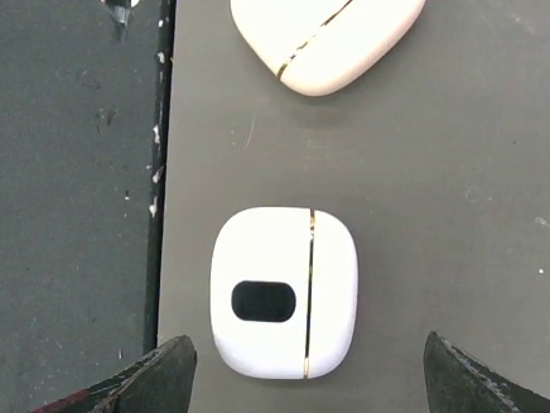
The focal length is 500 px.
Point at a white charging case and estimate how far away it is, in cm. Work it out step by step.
Pixel: (284, 274)
Opposite edges: (284, 207), (284, 378)
Size in pixels = 378 - 207 = 171 px
Actual size ~ 5.2 cm
Depth = focal length * actual size / size in pixels = 500 * 5.2 / 171 = 15.2 cm
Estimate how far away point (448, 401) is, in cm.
12.3
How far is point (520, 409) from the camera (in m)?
0.091
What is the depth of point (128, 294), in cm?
16.3
